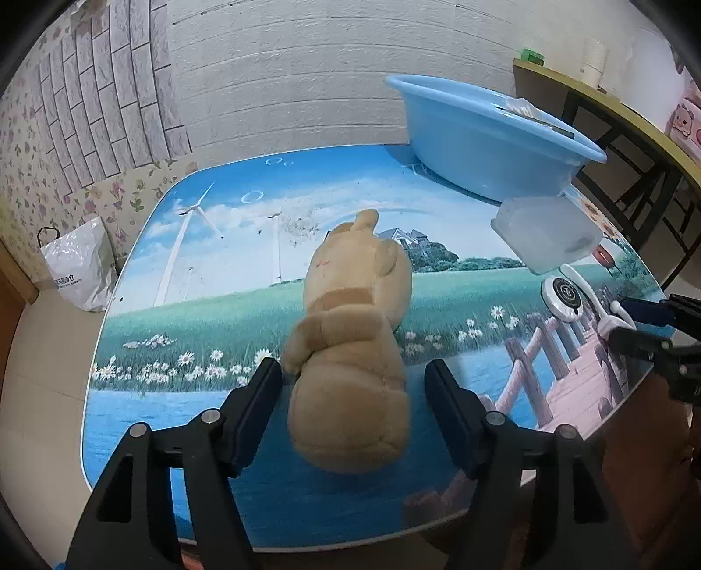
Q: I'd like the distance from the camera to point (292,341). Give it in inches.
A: I'd estimate 3.8 in.
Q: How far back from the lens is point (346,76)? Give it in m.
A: The depth is 0.495 m.
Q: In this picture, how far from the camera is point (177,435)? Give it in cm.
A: Close to 6.4 cm.
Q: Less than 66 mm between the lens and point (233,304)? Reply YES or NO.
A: NO
